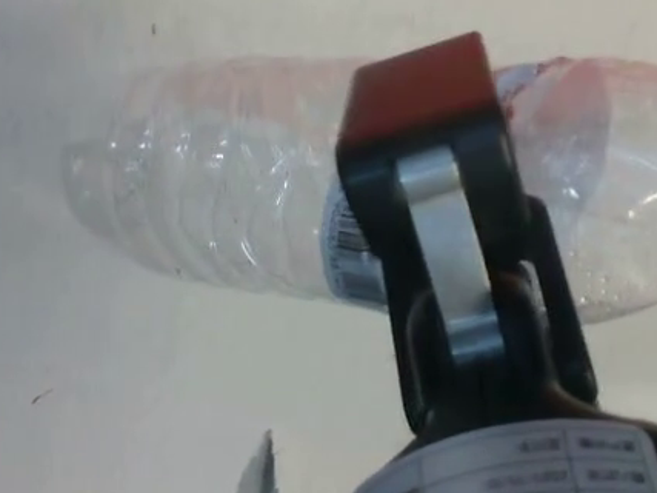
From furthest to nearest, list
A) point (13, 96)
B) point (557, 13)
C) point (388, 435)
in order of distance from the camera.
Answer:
point (388, 435), point (557, 13), point (13, 96)

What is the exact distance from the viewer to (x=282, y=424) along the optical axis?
0.639 meters

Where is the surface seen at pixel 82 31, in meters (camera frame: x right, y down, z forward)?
(-0.112, -0.097, 0.436)

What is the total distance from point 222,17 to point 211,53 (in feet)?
0.060

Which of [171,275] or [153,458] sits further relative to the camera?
[153,458]

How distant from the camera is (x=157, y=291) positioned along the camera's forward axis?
1.775 feet

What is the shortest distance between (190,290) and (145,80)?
0.449 feet

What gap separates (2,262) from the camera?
0.503 m

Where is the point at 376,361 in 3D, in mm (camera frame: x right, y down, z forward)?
(32, 77, 623)

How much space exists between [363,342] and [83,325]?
178mm

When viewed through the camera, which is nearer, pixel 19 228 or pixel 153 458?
pixel 19 228

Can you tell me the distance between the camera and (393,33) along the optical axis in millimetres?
473

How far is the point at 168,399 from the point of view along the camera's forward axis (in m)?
0.598

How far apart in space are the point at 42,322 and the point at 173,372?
8.9 cm

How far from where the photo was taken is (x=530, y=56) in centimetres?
50.1

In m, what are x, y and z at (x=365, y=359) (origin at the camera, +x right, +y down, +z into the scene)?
(0.025, 0.075, 0.619)

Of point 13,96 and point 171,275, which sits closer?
point 13,96

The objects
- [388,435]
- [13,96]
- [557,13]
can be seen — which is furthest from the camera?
[388,435]

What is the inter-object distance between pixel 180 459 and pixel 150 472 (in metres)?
0.023

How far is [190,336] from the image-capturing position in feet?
1.864

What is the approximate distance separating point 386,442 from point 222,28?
349 millimetres

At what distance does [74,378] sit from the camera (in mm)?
567

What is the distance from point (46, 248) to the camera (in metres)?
0.504
